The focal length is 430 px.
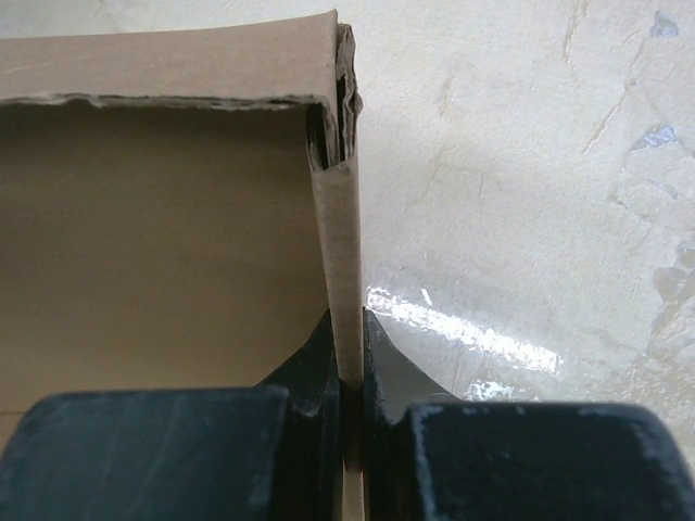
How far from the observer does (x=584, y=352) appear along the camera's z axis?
0.722 feet

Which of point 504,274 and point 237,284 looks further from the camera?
point 504,274

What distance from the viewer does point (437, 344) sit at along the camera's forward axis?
22.3cm

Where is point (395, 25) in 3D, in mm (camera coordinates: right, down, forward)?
(24, -145, 255)

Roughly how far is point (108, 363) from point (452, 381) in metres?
0.165

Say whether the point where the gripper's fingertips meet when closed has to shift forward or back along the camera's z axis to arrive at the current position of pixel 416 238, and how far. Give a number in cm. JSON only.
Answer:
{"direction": "forward", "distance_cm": 8.4}

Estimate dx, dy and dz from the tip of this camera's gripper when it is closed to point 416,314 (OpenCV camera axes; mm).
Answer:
(33, 7, 77)

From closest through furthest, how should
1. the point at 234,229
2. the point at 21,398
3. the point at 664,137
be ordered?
the point at 234,229 → the point at 21,398 → the point at 664,137

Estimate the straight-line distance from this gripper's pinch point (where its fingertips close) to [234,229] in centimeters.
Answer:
5.3

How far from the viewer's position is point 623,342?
0.220m

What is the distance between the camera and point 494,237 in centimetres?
23.1

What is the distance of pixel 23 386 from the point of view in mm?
205

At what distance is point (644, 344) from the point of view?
0.720 ft

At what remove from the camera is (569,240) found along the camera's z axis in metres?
0.230

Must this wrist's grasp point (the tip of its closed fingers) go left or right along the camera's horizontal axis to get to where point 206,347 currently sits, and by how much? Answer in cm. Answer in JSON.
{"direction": "left", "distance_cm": 6.2}

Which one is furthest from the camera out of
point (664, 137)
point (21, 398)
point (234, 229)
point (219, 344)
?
point (664, 137)

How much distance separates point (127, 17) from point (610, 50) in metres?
0.293

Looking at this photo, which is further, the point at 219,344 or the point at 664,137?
the point at 664,137

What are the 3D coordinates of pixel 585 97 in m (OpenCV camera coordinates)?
(0.132, -0.098, 0.243)

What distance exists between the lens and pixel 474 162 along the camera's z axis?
9.40 inches

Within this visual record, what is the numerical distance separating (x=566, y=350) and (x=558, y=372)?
0.041 feet

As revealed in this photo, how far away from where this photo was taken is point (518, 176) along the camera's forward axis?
236 millimetres

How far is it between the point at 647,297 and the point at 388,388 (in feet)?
0.675

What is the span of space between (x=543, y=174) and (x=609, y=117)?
0.052m

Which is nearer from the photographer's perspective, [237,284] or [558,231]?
[237,284]

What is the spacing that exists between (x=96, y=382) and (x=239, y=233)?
0.373 feet

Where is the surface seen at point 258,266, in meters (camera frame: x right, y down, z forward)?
(-0.036, 0.000, 0.159)
